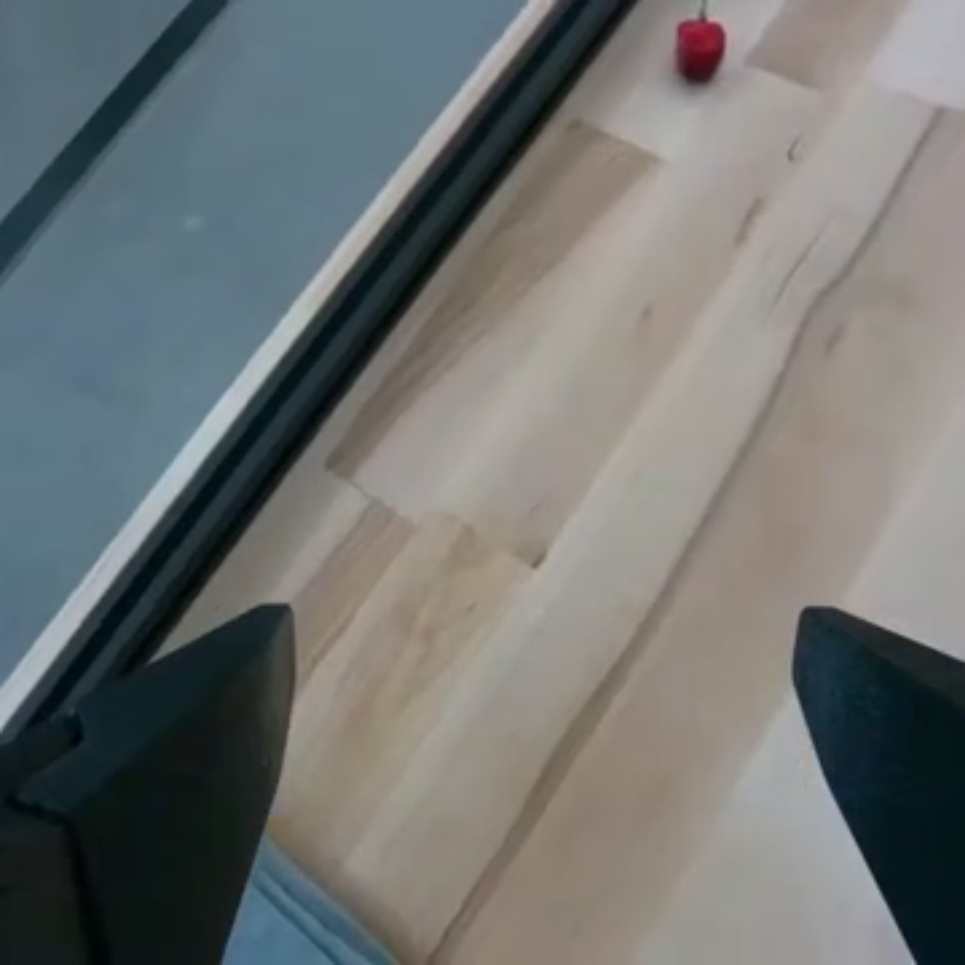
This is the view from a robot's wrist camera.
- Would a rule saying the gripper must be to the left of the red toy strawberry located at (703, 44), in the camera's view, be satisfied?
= yes
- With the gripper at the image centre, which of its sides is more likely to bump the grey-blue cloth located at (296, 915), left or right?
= left
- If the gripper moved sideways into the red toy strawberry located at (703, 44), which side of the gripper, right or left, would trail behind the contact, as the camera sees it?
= left
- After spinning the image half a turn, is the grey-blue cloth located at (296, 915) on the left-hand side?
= no
